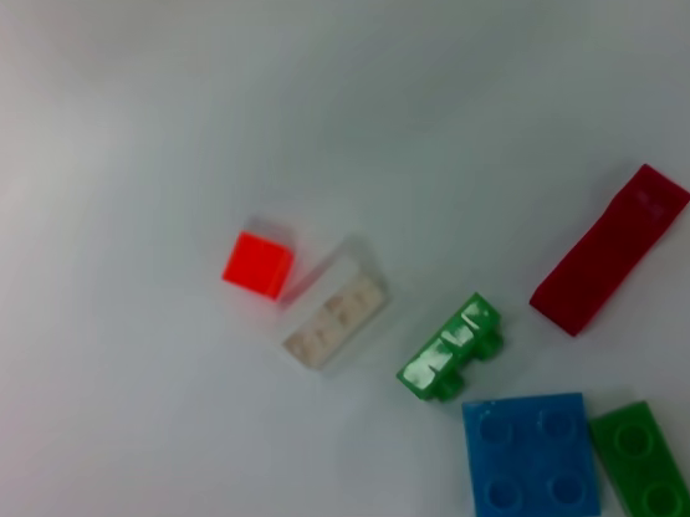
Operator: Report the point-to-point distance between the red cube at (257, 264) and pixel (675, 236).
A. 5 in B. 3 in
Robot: A
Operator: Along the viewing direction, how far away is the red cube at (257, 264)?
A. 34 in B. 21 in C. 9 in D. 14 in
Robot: C
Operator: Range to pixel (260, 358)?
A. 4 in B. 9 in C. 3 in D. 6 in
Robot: B
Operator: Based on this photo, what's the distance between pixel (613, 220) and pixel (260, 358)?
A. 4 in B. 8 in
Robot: A
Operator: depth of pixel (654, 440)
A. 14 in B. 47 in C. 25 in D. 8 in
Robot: D
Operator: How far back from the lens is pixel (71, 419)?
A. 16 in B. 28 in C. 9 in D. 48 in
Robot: C
